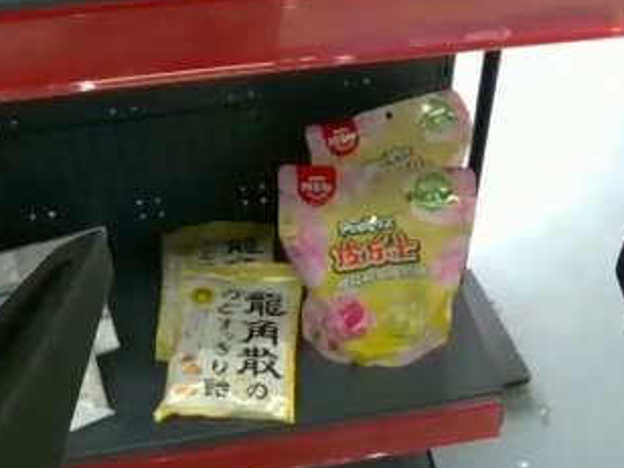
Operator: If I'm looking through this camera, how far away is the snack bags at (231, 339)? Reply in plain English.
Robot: Looks like 0.668 m.
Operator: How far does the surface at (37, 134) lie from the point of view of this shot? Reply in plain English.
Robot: I'd estimate 0.719 m.
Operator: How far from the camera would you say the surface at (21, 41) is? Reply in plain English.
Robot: Estimated at 0.315 m.
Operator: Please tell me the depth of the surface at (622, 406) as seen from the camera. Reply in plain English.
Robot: 1.217 m, roughly.
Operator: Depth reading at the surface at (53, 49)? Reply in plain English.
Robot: 0.318 m or so.
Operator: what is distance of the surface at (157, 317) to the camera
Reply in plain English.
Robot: 0.717 m.
